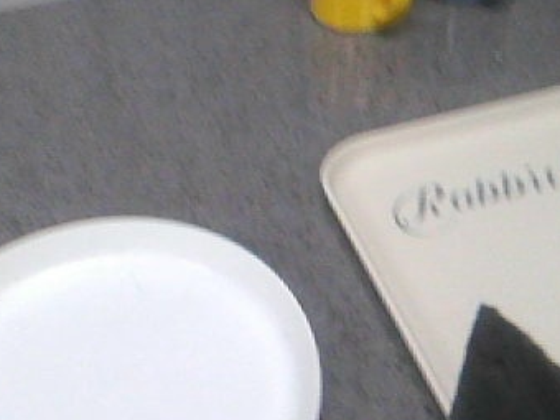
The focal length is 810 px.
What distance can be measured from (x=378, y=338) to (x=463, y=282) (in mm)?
48

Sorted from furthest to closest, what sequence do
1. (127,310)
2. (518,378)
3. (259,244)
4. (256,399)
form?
(259,244) > (127,310) > (256,399) > (518,378)

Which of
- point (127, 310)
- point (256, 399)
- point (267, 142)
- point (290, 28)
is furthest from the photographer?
point (290, 28)

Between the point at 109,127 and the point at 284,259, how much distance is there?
15.0 cm

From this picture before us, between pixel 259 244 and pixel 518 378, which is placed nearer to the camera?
pixel 518 378

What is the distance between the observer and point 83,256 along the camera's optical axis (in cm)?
39.1

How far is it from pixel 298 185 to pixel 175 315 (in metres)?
0.104

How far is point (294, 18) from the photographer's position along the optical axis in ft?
1.835

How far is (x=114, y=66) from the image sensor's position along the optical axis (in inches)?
20.70

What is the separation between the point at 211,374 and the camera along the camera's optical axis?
34.9cm

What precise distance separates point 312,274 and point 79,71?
9.22 inches

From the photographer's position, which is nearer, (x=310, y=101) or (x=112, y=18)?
(x=310, y=101)

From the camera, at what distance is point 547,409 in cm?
8.8

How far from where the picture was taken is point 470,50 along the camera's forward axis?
517 mm

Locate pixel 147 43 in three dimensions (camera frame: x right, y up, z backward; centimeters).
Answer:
(-9.1, 11.4, -54.7)

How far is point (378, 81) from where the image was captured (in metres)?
0.496

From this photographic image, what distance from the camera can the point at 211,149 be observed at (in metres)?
0.458

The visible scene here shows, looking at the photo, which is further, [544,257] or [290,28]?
[290,28]

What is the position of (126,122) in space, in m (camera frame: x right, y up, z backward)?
(-0.093, 0.053, -0.479)

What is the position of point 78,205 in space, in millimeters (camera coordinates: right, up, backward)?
(-110, 3, -431)

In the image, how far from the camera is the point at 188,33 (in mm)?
553

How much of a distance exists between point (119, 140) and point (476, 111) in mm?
200

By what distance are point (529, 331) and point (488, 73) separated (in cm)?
19.3
